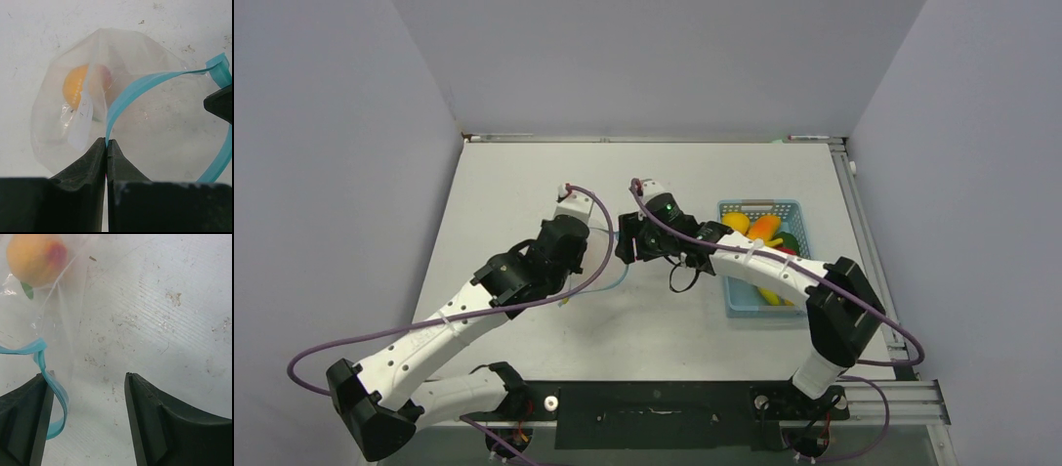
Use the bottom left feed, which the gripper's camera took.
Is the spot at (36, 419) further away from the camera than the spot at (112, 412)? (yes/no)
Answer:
no
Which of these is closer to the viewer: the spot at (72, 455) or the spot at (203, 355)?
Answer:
the spot at (203, 355)
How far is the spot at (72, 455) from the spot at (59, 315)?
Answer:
about 8.1 in
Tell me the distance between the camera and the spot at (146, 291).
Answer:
about 10.6 in
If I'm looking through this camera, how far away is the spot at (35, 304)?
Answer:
about 12.2 in
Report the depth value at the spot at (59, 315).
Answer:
about 11.8 in
